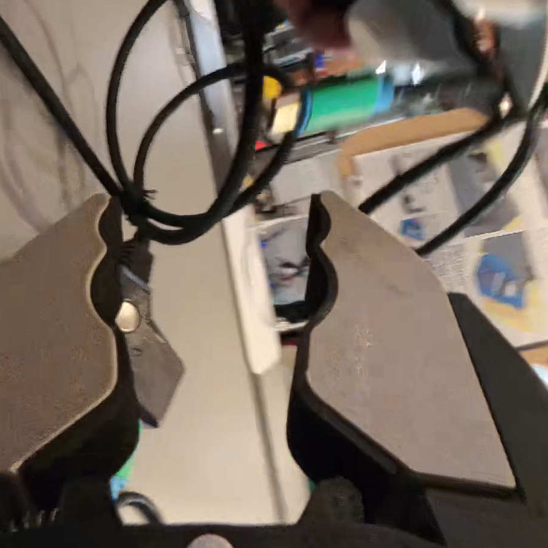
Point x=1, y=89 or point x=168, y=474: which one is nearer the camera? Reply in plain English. Between point x=1, y=89 and point x=168, y=474, the one closer to the camera is point x=1, y=89.
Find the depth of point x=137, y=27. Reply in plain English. The distance between the lens and point x=137, y=27 is 260 millimetres.
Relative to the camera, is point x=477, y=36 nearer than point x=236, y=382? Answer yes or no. yes
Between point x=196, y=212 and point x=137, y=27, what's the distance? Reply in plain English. The estimated distance from point x=137, y=27 to point x=196, y=212 is 235 millimetres.
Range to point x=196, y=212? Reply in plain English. The depth of point x=196, y=212 is 482 millimetres.
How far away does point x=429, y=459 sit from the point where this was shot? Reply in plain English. The camera sees point x=429, y=459 at a depth of 69 millimetres.
